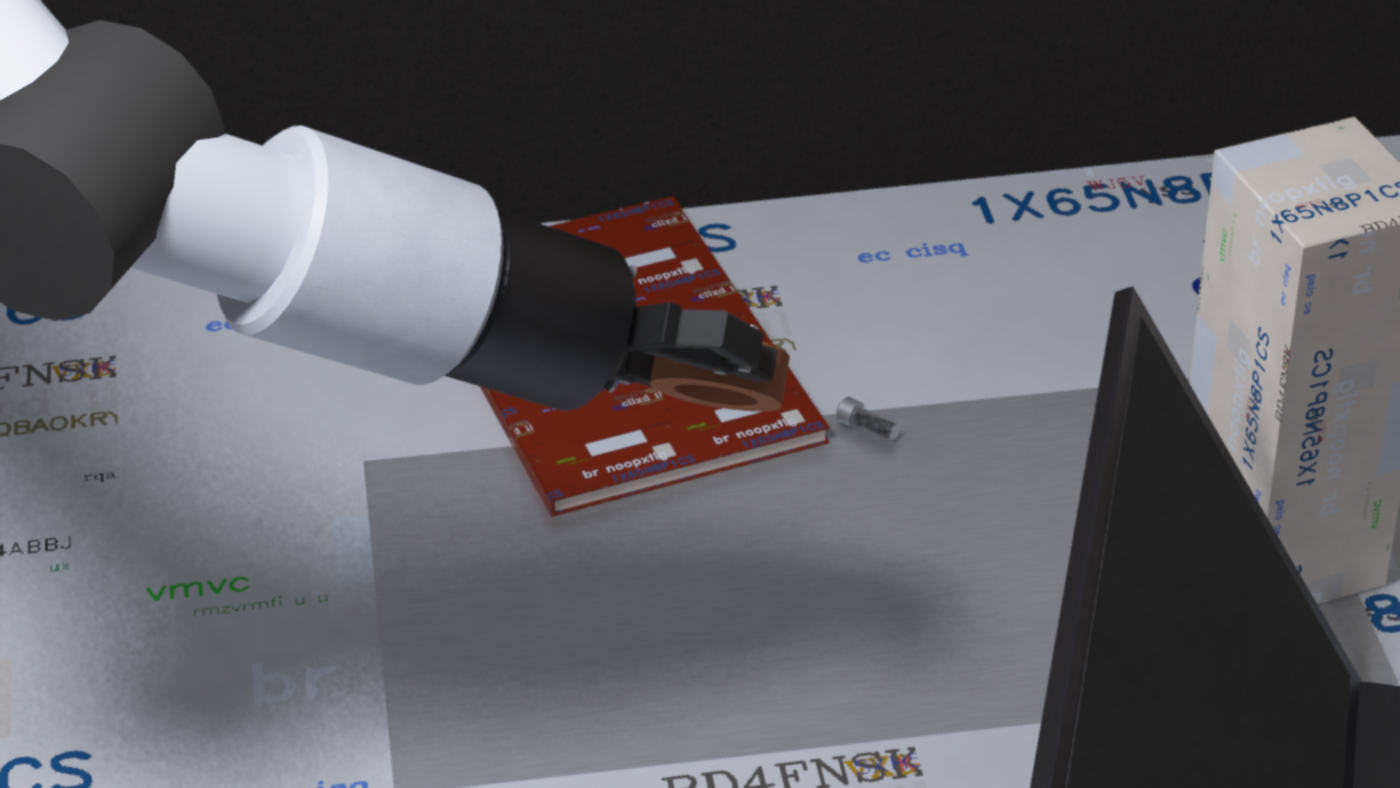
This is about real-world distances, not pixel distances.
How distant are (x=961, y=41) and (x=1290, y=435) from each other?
60.2cm

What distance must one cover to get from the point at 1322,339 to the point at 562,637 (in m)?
0.340

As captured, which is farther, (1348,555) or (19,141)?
(1348,555)

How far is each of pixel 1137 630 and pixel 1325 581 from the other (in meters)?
0.268

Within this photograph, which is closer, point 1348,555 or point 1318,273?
point 1318,273

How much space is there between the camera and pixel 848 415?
56.29 inches

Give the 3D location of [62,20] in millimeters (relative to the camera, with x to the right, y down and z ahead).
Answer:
(-348, -204, 1721)

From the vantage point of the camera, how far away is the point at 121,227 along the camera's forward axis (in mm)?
1003

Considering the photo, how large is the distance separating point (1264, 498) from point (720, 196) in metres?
0.633

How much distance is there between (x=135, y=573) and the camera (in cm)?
136.7

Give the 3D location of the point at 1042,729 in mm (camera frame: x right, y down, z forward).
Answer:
(110, 108, 1012)

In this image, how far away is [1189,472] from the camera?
1183 mm

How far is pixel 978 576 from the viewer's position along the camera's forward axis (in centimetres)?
135.7

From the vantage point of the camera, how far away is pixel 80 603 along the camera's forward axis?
1352 mm

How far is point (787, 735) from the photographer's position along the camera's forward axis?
128.4 cm

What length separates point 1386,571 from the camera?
1.344m

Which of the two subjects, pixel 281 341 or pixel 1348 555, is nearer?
pixel 281 341

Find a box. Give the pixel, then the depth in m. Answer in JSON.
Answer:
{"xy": [1308, 343], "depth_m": 1.242}
